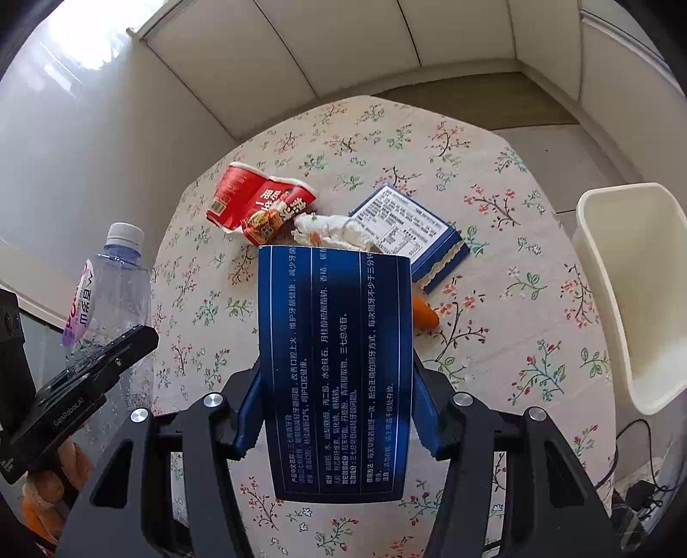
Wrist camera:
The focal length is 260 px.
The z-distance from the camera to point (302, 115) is 40.2 cm.
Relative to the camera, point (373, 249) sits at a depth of 22.3 cm.
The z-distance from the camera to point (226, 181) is 29.0 cm.
